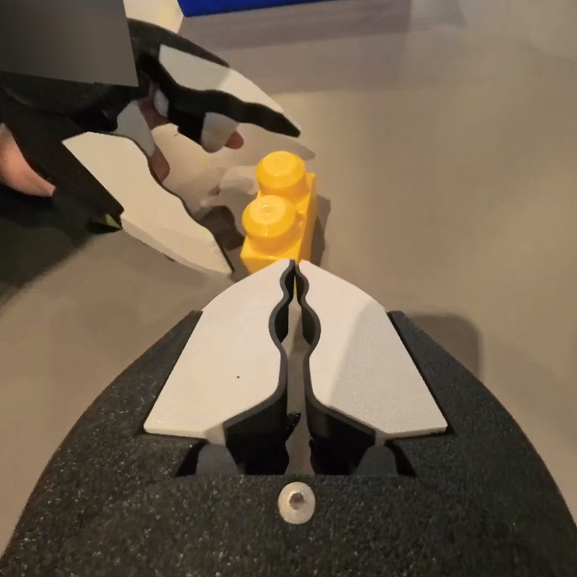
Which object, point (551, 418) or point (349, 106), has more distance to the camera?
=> Point (349, 106) is deeper.
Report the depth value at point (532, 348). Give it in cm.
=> I'd say 16.4 cm.
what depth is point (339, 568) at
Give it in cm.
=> Depth: 4.2 cm.
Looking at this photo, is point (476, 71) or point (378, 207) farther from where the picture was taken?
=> Point (476, 71) is more distant.
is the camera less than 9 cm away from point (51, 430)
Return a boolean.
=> false
